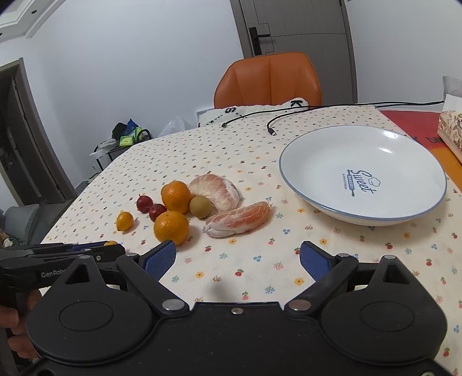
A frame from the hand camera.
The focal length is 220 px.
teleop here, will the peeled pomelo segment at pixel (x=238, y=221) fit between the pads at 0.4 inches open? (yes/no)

No.

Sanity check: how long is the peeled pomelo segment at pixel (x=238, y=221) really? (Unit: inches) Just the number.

2.9

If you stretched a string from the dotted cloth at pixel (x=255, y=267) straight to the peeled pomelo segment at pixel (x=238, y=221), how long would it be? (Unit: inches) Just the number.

1.9

